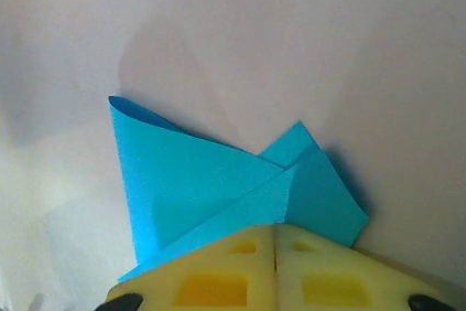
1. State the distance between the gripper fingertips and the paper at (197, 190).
24mm
